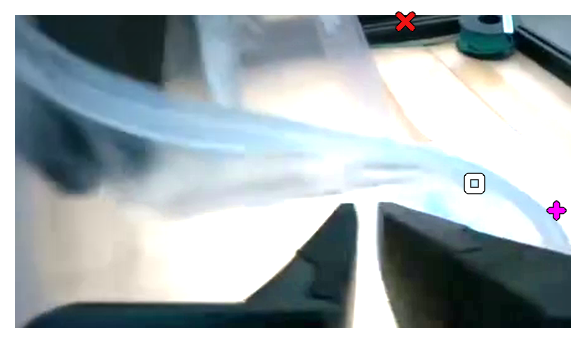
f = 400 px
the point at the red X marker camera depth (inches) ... 18.8
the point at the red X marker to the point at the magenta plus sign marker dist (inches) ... 11.9
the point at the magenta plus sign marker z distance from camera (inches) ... 10.6
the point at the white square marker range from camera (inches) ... 11.2
